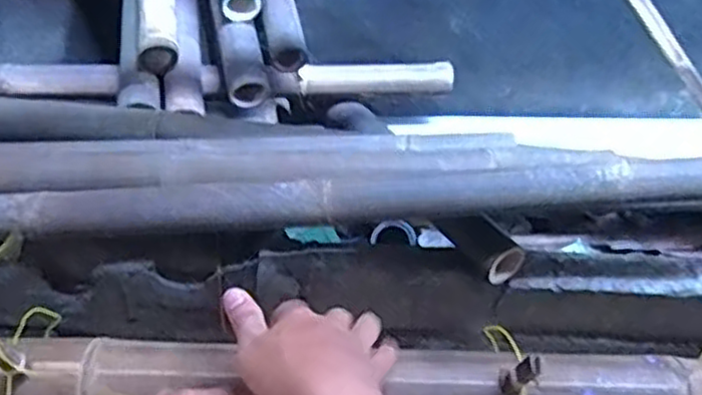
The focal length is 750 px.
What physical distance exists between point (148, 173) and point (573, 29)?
91.0cm

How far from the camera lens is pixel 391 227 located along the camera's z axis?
1871 millimetres

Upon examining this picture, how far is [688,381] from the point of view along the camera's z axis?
23.62 inches

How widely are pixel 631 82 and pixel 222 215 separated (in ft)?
3.305

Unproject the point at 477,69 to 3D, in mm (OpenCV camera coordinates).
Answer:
(277, -280, 1642)

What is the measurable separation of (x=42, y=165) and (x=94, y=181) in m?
0.106

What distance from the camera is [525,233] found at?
2.024m

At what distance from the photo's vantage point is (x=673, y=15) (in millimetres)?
1478

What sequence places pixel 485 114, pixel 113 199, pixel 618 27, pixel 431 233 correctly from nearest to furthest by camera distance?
1. pixel 113 199
2. pixel 618 27
3. pixel 485 114
4. pixel 431 233

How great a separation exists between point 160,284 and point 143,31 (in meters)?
0.479

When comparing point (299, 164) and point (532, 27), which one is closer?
point (299, 164)

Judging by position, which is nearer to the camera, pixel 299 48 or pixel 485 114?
pixel 299 48

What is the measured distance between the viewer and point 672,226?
2.007m

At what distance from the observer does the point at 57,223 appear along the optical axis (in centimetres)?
114.5

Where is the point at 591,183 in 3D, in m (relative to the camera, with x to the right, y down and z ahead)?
(0.361, -0.020, 1.129)

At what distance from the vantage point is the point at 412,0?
148.1 centimetres

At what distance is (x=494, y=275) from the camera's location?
50.53 inches

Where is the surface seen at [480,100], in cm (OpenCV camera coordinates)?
(29.7, -22.1, 171.6)

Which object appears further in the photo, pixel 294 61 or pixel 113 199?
pixel 294 61

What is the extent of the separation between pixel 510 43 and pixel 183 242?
2.596 ft

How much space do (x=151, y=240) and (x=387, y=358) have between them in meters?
0.906

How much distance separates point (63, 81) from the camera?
149.8 cm

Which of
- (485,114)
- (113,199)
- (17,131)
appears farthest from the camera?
(485,114)
